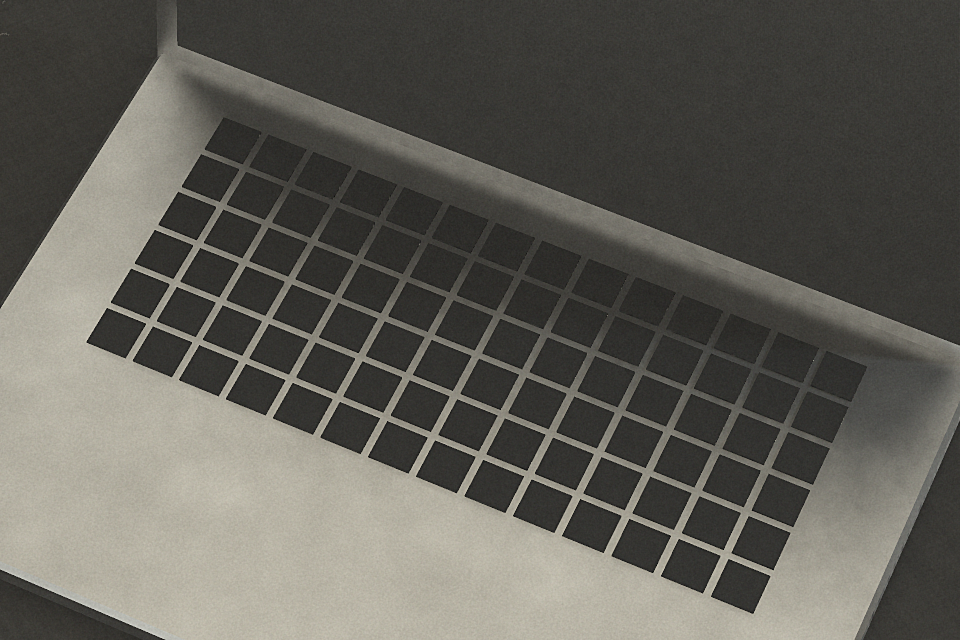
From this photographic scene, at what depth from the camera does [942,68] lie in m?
1.12

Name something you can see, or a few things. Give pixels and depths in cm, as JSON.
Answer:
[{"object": "laptop", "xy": [495, 323], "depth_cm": 123.2}]

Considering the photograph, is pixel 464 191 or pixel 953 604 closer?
pixel 953 604

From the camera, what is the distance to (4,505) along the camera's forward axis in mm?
1188

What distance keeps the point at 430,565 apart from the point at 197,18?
0.24 metres

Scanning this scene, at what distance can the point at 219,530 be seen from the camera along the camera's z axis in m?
1.19

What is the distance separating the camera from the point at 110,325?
48.34 inches

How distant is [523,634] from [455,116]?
8.03 inches

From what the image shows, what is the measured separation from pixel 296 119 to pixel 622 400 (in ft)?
0.57

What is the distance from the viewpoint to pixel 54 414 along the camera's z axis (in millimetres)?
1209

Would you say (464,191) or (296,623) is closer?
(296,623)

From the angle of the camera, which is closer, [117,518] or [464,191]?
[117,518]

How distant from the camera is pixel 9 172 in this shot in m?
1.28

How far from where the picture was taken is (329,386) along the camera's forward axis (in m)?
1.22

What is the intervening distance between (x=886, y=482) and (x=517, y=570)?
0.14 metres

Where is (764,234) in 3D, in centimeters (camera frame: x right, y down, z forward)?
(10.4, -3.1, 122.1)

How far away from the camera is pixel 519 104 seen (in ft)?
4.02

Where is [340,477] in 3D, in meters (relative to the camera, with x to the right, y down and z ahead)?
(-0.050, 0.056, 1.197)
